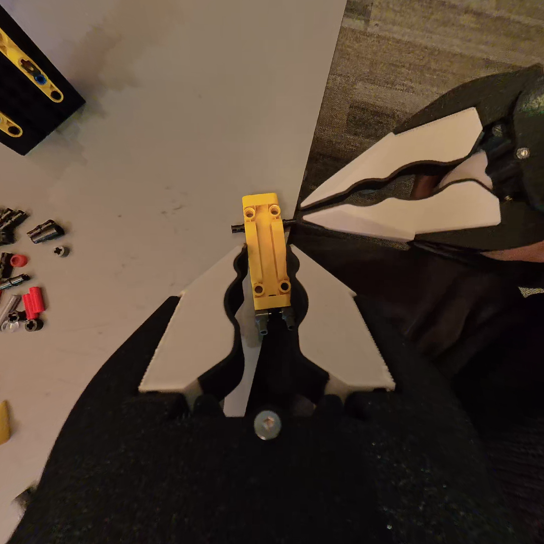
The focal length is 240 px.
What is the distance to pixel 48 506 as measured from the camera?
1.70 inches

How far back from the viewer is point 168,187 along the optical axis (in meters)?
0.16

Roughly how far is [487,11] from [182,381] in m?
1.84

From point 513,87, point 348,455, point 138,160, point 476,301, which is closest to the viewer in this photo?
point 348,455

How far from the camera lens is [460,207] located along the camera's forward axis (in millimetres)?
130

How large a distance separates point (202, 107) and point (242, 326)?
15.5cm

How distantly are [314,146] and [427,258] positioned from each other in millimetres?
850

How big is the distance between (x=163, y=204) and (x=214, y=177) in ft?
0.13

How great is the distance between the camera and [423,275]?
0.27 meters

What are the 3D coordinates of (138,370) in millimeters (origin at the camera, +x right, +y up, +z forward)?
(-37, -28, 66)

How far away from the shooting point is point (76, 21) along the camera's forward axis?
0.575 ft

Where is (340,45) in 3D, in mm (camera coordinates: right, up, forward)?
(290, 970, 1031)

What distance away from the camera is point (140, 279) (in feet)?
0.50

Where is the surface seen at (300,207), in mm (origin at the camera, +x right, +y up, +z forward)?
(18, 41, 154)

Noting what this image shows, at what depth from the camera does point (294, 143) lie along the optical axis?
0.17 m

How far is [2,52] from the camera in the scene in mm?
117

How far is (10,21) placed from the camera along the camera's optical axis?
0.384ft

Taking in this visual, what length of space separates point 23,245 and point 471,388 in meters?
0.35

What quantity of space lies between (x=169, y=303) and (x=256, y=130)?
13.8 cm

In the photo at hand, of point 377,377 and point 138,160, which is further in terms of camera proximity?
point 138,160

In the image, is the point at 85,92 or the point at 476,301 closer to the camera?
the point at 85,92

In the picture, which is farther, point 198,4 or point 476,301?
point 476,301

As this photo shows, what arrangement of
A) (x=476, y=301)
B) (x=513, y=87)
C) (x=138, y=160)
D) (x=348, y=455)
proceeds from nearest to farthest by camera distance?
(x=348, y=455), (x=513, y=87), (x=138, y=160), (x=476, y=301)
